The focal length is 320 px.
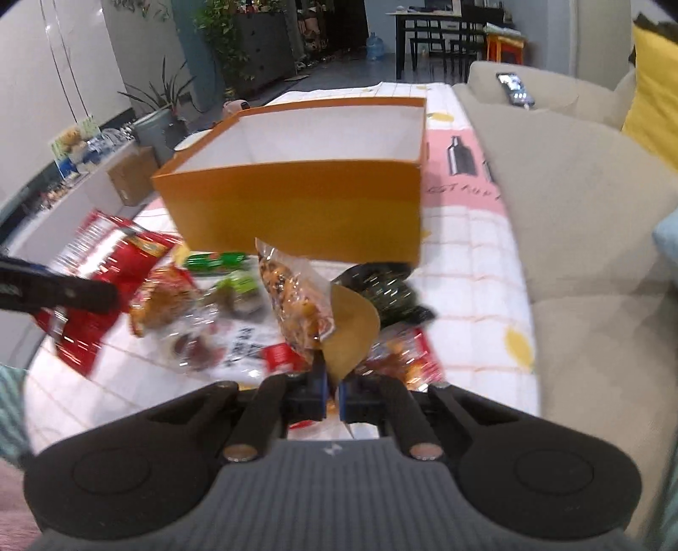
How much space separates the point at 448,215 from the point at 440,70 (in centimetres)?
381.0

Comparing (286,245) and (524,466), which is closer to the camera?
(524,466)

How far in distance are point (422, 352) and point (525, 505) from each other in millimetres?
208

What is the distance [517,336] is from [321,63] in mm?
5003

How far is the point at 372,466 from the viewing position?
5.2cm

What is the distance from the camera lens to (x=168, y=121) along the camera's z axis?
4.872ft

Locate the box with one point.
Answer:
[297,204]

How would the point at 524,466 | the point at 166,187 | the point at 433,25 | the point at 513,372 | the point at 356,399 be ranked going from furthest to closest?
the point at 433,25
the point at 166,187
the point at 513,372
the point at 356,399
the point at 524,466

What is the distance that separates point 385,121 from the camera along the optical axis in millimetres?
395

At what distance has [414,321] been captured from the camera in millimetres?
256

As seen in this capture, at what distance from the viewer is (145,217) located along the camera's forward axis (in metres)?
0.48

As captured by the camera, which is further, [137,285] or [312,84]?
[312,84]

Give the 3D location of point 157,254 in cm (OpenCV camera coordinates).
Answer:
(-12.3, -2.2, 19.6)

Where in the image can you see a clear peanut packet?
(297, 305)

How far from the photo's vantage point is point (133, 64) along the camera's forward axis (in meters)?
1.50

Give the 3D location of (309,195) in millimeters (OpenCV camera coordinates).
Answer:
(-22, -79, 273)

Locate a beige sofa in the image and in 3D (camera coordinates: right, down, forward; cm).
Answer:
(572, 221), at (31.7, -8.6, 33.1)

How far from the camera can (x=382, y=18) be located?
342.4 cm

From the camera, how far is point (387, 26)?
11.465ft

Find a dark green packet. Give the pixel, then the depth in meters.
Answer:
(390, 297), 0.255 meters

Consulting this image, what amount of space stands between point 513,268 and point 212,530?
33.4 centimetres
